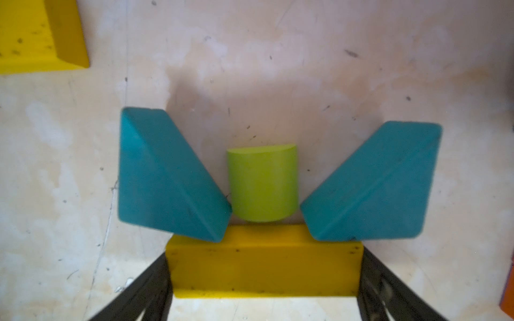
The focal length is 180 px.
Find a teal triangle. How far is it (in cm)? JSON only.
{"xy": [370, 202], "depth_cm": 6.7}
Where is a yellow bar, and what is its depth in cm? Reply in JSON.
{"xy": [266, 261], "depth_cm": 8.1}
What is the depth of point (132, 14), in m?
0.08
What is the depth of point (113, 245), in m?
0.10
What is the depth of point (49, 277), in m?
0.11
